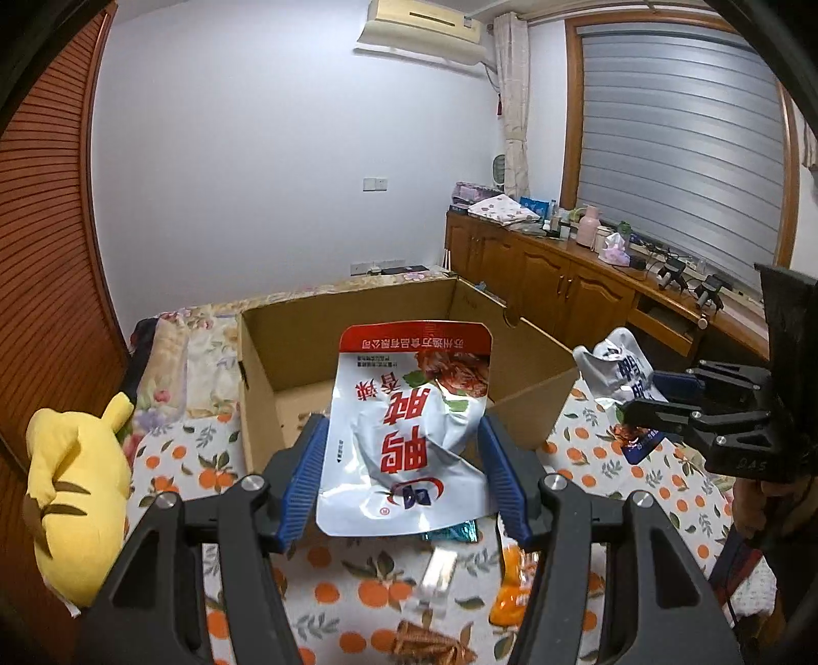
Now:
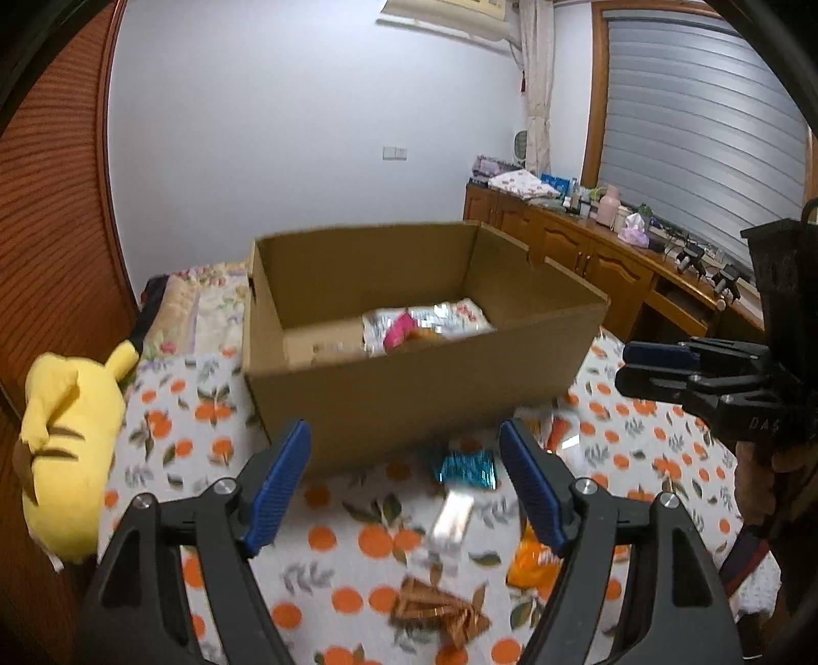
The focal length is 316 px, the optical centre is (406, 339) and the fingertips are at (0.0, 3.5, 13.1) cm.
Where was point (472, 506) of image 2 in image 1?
[456, 558]
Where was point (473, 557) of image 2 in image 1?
[459, 601]
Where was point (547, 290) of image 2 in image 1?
[524, 347]
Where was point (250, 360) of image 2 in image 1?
[247, 436]
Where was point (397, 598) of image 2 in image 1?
[394, 639]
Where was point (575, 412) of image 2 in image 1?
[553, 460]
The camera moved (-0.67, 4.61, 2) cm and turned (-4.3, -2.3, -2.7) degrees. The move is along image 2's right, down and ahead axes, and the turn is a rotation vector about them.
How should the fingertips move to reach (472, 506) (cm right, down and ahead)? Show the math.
Same point in image 1: (456, 558)
Lens distortion: too large to triangulate
Depth by eye ≈ 20.2 cm
Right of the camera ≈ 4.7 cm
Down from the camera ≈ 12.0 cm
From the fingertips = (right, down, depth) - fingertips = (4.7, 12.0, 20.2) - (0.0, 3.5, 13.1) = (4.7, 8.5, 7.1) cm
If I closed now, would that point be between the fingertips? no
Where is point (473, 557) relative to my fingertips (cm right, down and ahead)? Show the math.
Same point in image 1: (459, 601)
Lens distortion: too large to triangulate
Depth by eye ≈ 18.0 cm
Right of the camera ≈ 4.7 cm
Down from the camera ≈ 15.3 cm
From the fingertips = (right, down, depth) - fingertips = (4.7, 15.3, 18.0) - (0.0, 3.5, 13.1) = (4.7, 11.8, 4.9) cm
If I closed now, would that point be between the fingertips? no
